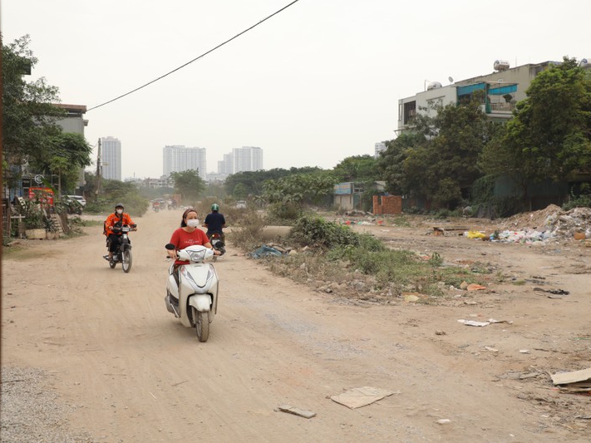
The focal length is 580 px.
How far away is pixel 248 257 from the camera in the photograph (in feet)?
54.4

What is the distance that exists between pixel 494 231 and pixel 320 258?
14.4 m

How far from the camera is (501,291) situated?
11.0 meters

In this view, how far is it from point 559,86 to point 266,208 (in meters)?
16.4

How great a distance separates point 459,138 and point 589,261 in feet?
85.0

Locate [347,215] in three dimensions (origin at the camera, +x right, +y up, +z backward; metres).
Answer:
(4.49, 0.50, -49.19)

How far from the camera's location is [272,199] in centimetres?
2328

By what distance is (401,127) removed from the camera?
196ft

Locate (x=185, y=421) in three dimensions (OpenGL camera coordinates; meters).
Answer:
(-0.84, -1.54, -4.46)

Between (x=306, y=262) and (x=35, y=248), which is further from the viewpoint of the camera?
(x=35, y=248)

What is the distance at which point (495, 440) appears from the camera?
161 inches

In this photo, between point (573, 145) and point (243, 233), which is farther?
point (573, 145)

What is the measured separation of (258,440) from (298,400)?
2.85ft

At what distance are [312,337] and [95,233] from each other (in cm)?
2157

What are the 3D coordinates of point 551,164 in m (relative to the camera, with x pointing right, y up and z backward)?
(13.71, 3.03, -30.54)

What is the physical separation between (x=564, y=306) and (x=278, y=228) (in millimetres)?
11055

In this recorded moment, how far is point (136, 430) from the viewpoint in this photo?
4266 millimetres

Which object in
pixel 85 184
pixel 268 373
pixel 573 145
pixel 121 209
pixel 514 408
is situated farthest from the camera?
pixel 85 184

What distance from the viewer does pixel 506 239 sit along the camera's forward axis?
77.3 feet

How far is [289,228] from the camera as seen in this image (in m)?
18.7

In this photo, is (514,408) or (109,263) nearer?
(514,408)

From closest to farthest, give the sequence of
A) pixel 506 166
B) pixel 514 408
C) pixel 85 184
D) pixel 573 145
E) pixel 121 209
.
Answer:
pixel 514 408 → pixel 121 209 → pixel 573 145 → pixel 506 166 → pixel 85 184

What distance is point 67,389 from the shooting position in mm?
5203
